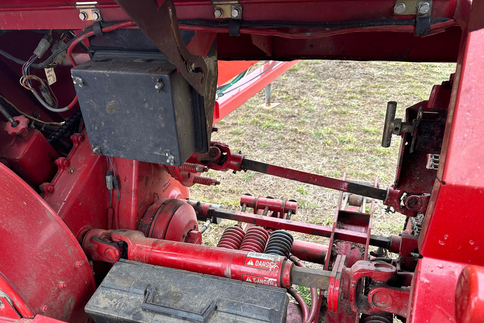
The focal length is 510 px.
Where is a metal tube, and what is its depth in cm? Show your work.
Pixel: (207, 258)
Edges: (112, 239), (289, 275)
Size in pixels = √((289 − 112)² + (275 − 239)²) = 181 px
Real size ≈ 45.3 cm
Depth = focal length × real size / size in pixels = 510 × 45.3 / 181 = 127.6 cm
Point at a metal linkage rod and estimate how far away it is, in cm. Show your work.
Pixel: (315, 179)
Edges: (242, 162), (386, 195)
Size in pixels = √((386 − 242)² + (195 − 162)²) = 148 px
Real size ≈ 45.6 cm
Depth = focal length × real size / size in pixels = 510 × 45.6 / 148 = 157.1 cm
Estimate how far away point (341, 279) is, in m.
1.144
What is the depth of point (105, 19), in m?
1.118
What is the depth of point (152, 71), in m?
1.057
